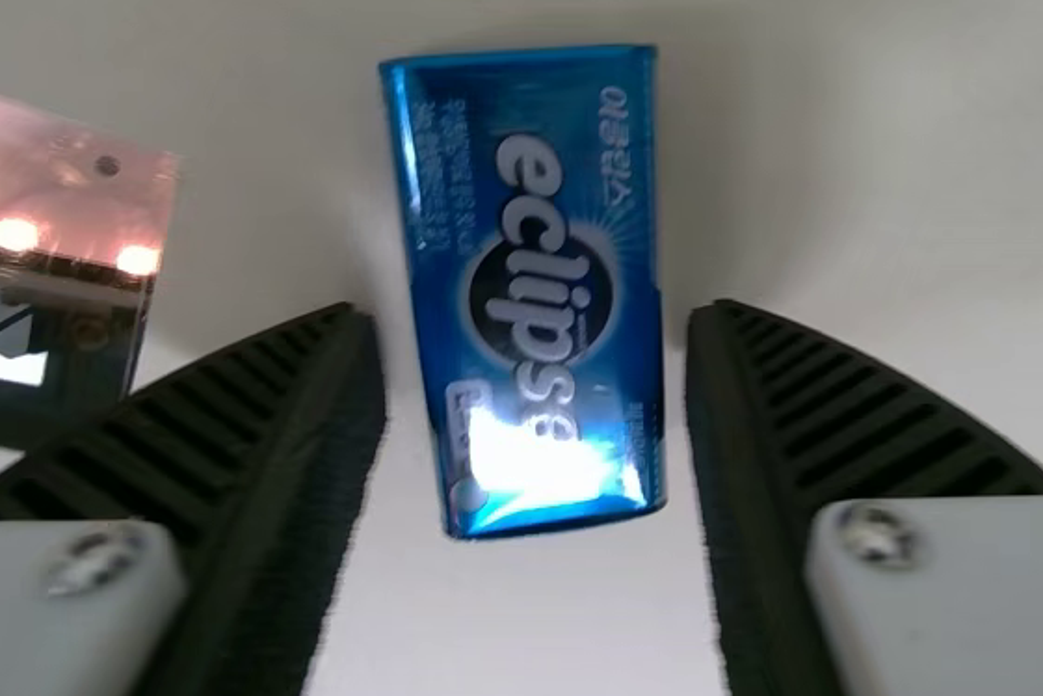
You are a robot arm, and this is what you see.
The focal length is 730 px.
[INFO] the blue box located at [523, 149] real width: 35 mm
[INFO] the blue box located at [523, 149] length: 72 mm
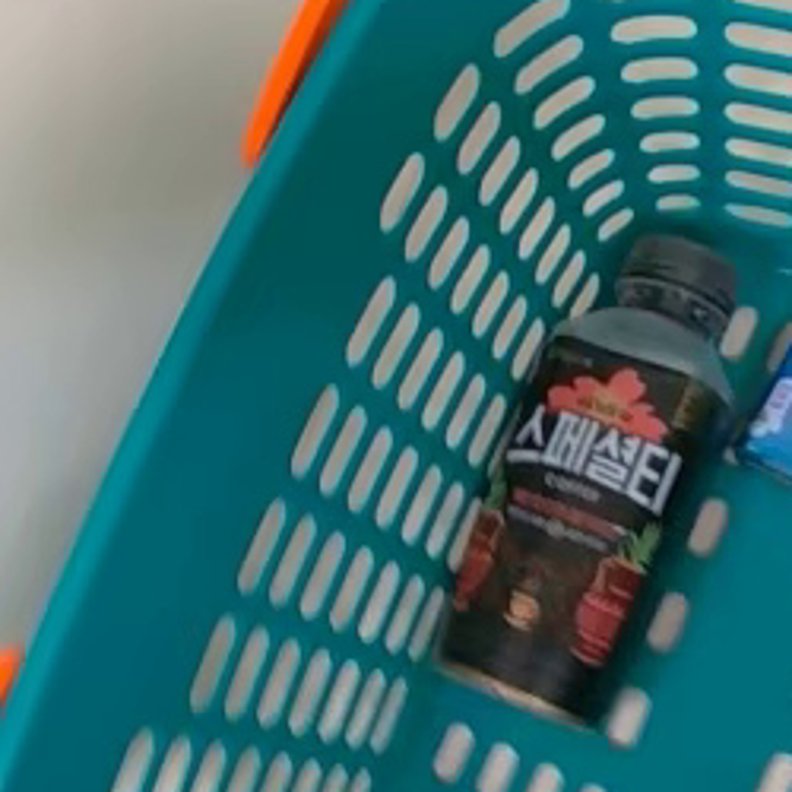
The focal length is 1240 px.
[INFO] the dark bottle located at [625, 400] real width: 59 mm
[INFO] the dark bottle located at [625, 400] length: 165 mm
